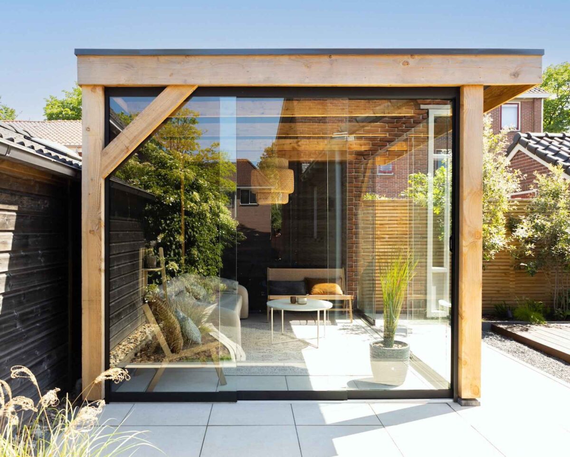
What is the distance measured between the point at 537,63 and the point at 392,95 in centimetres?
114

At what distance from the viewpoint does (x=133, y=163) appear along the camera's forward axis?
3852 millimetres

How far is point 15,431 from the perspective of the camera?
126 inches

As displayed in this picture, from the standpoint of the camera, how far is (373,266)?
4285 millimetres

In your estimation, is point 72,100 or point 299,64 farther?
point 72,100

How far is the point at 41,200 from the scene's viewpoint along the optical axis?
365 centimetres

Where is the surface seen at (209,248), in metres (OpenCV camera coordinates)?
(-0.60, 0.16, 3.80)

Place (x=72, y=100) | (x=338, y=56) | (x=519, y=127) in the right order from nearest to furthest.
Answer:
(x=338, y=56), (x=519, y=127), (x=72, y=100)

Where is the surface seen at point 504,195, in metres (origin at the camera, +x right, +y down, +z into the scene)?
(3.27, -0.49, 7.05)

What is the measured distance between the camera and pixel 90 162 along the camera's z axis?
12.2ft

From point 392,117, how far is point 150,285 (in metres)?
2.55

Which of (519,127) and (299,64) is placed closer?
(299,64)

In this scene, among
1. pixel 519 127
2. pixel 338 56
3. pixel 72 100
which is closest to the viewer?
pixel 338 56

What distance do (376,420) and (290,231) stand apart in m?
1.67

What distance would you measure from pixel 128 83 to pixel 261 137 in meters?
1.13

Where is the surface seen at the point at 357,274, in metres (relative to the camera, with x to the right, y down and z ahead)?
(0.64, 0.41, 4.21)

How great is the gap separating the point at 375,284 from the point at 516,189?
15.3 feet

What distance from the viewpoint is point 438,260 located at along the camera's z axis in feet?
13.2

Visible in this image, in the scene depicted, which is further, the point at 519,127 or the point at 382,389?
the point at 519,127

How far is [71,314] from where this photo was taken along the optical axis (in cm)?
416

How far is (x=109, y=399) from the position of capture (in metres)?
3.81

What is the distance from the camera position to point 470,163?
382 cm

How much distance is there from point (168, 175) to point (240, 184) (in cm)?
58
